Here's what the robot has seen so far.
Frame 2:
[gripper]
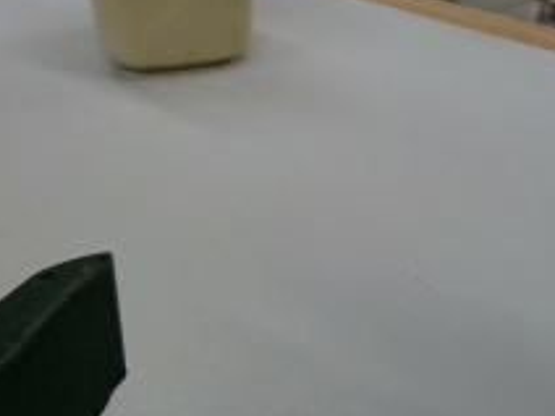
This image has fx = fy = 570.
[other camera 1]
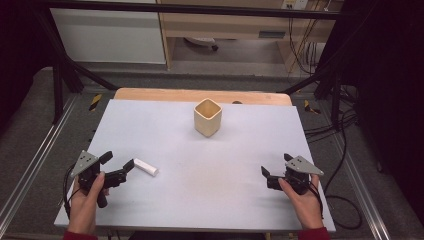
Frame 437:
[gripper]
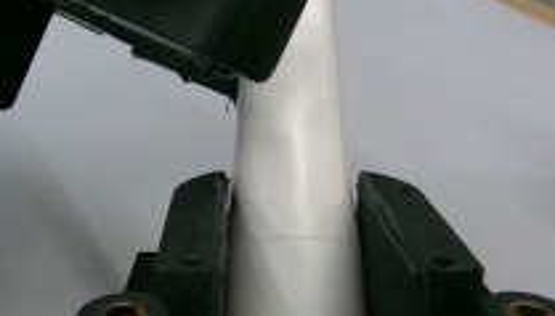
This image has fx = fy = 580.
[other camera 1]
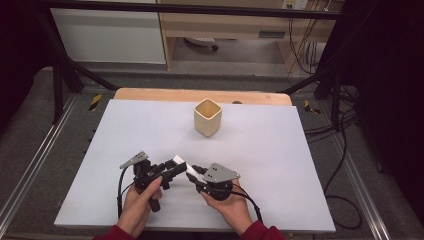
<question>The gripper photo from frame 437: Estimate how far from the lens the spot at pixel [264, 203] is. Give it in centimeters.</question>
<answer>8.6 cm</answer>
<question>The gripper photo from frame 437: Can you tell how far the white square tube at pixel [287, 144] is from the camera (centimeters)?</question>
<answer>9.1 cm</answer>
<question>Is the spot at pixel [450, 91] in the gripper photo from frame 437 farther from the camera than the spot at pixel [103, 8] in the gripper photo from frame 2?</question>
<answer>yes</answer>
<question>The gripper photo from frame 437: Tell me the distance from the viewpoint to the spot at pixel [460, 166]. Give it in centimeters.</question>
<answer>27.9 cm</answer>
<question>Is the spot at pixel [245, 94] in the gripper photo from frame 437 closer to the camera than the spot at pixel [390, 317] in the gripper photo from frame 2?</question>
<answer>yes</answer>
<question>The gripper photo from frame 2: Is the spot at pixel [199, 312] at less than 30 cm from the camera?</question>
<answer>yes</answer>
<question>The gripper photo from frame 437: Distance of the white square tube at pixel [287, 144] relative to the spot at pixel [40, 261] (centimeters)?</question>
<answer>14.3 cm</answer>
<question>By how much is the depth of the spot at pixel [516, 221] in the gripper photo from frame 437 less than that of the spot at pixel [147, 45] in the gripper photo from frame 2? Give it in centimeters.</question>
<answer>5.0 cm</answer>
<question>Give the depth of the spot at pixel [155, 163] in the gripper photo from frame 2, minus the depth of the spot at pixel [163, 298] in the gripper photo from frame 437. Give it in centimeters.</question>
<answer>18.7 cm</answer>
